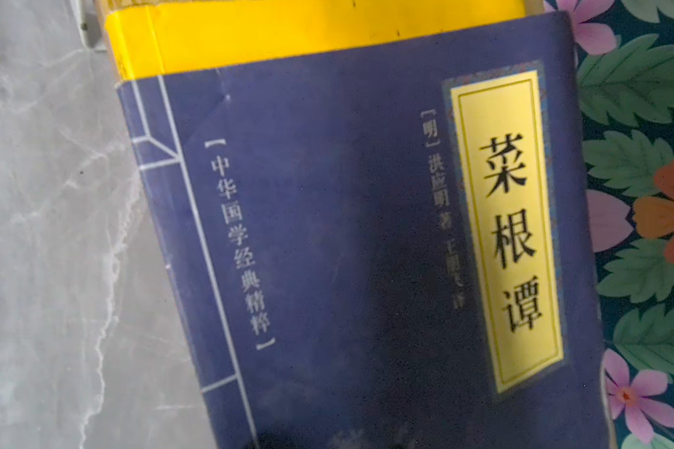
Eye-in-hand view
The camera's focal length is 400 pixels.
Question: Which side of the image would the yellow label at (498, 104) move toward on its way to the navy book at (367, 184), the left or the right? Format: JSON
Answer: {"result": "left"}

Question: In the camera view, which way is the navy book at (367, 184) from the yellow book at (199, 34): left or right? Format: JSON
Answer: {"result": "right"}

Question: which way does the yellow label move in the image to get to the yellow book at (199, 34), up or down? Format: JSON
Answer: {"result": "up"}

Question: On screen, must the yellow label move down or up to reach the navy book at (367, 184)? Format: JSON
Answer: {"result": "down"}

